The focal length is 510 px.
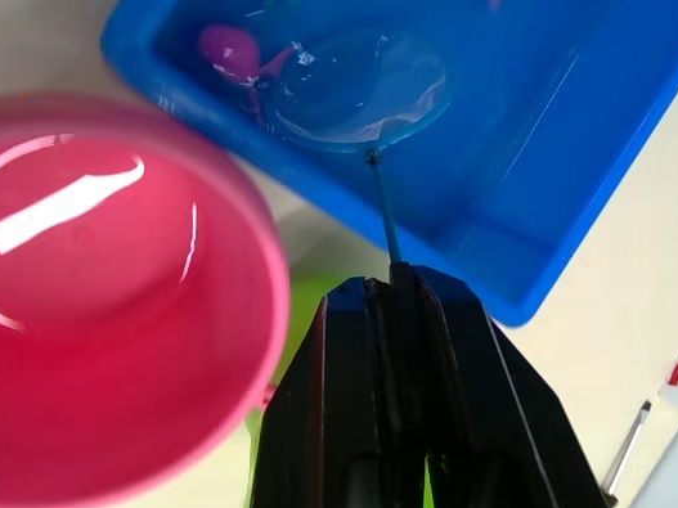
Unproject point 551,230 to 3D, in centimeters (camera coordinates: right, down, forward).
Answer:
(9.1, -1.0, 21.1)

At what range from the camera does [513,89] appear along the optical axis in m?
0.249

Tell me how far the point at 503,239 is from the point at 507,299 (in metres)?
0.032

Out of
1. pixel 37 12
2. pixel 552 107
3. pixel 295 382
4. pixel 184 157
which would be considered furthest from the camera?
pixel 552 107

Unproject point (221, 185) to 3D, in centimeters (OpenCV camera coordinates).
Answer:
(-2.8, -1.6, 12.2)

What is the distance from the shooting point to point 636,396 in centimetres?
42.6

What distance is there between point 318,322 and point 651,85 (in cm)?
20.6

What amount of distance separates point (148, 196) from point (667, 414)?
1.642 feet

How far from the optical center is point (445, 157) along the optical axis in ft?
0.823

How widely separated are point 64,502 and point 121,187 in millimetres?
106

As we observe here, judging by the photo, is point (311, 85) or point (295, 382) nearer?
point (295, 382)

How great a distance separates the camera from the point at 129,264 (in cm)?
20.3

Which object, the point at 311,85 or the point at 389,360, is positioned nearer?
the point at 389,360

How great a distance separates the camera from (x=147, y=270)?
20.6 centimetres

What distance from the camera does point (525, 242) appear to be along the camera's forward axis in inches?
8.63

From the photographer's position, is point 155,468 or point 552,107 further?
point 552,107

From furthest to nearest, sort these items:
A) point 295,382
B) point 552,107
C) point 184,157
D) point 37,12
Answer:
point 552,107 → point 37,12 → point 184,157 → point 295,382

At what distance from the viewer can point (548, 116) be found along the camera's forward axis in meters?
0.239

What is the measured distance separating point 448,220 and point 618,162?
8.4cm

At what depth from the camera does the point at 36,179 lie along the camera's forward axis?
18.1 centimetres

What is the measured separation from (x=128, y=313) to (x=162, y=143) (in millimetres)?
114

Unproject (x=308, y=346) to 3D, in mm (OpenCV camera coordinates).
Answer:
(-4, 12, 69)

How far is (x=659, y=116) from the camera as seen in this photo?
0.203 metres
